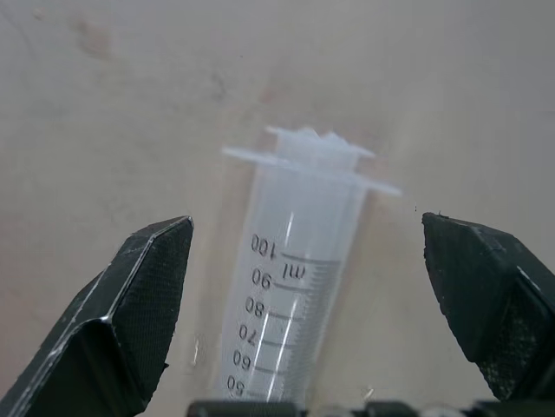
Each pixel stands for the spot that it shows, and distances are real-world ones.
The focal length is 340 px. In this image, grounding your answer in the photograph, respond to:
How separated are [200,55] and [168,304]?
0.094 metres

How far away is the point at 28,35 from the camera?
132mm

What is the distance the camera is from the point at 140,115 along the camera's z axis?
13.4 centimetres

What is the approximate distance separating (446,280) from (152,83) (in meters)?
0.122

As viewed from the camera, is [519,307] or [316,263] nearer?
[519,307]

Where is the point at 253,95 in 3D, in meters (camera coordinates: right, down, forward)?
(-0.008, -0.043, 0.130)

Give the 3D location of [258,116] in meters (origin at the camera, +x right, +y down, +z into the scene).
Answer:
(-0.006, -0.035, 0.131)

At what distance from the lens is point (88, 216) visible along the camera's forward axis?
0.462 ft

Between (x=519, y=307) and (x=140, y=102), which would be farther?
(x=140, y=102)

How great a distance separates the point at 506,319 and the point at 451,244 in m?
0.023

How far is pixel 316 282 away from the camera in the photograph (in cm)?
11.7

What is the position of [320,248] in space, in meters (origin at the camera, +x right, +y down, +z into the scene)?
(0.016, 0.013, 0.114)

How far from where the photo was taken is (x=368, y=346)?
13.4cm

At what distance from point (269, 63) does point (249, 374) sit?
114 mm

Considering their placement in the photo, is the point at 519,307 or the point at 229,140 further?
the point at 229,140

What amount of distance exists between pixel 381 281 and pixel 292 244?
0.136ft

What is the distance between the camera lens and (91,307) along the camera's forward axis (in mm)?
60

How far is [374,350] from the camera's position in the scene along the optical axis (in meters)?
0.134

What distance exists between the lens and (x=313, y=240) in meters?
0.113

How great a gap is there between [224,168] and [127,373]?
0.085 meters

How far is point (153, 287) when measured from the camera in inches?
2.90
